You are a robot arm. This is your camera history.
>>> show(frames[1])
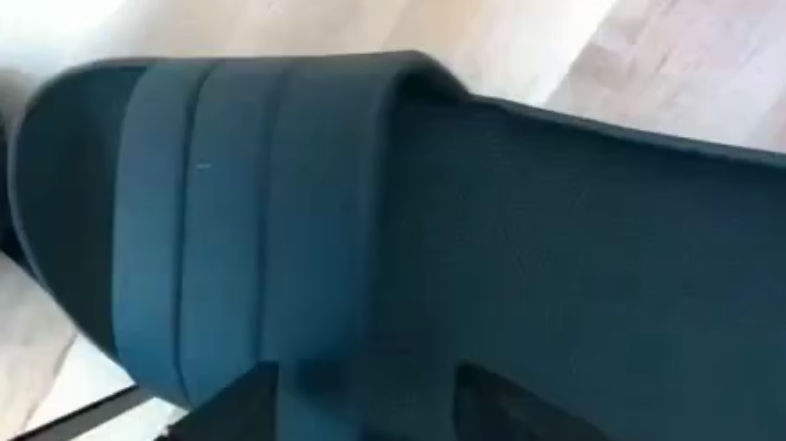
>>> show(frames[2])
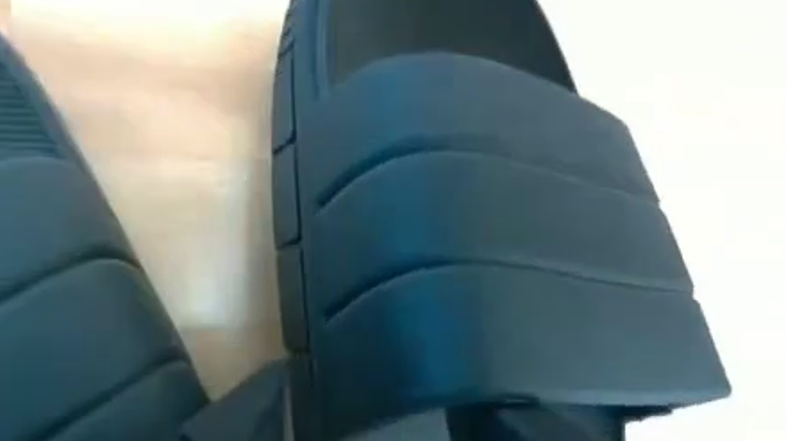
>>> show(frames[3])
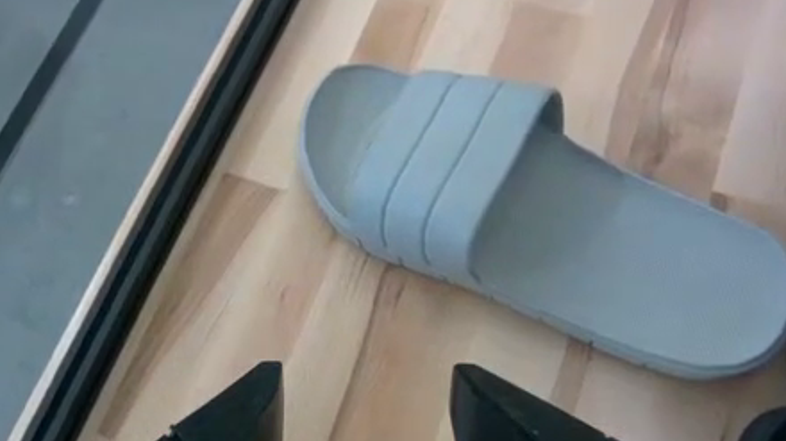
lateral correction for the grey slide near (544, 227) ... right
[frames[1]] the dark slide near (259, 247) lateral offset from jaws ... left: 2 cm
